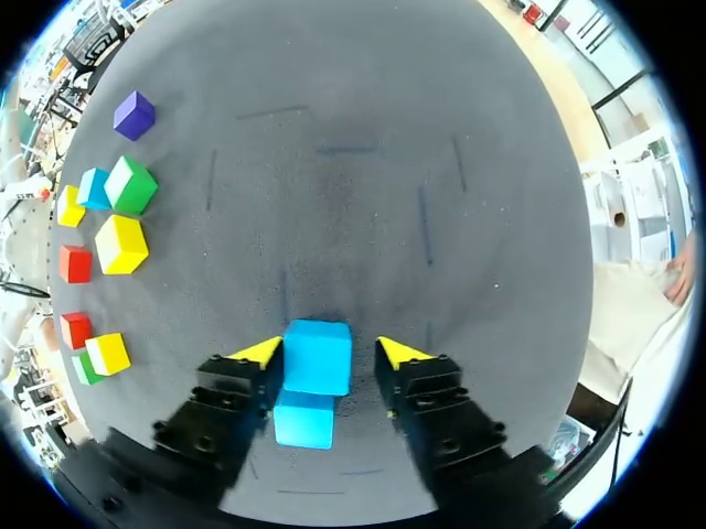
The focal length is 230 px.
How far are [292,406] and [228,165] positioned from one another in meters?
0.14

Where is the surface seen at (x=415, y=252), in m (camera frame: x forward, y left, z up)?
(0.125, -0.043, 0.002)

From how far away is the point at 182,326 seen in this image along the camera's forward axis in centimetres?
12.4

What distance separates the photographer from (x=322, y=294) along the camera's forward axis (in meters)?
0.12

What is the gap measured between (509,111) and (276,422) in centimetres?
27.2

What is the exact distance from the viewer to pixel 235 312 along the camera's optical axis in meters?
0.12

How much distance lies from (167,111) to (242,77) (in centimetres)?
7.6

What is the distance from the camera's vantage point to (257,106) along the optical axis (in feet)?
0.43

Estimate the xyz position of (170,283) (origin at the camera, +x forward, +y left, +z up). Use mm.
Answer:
(126, 112, -18)

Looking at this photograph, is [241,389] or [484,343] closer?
[241,389]

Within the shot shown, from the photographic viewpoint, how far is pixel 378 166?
0.418 ft

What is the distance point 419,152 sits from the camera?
5.01 inches

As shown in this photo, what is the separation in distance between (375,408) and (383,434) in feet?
0.08

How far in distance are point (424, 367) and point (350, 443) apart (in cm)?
9.9

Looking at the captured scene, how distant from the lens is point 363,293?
0.12 metres

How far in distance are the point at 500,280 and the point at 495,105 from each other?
0.14m

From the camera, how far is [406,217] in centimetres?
12.6

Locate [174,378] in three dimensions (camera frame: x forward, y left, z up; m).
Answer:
(0.122, 0.120, -0.089)

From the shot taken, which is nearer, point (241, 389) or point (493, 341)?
point (241, 389)

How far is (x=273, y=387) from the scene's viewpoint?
0.08 meters
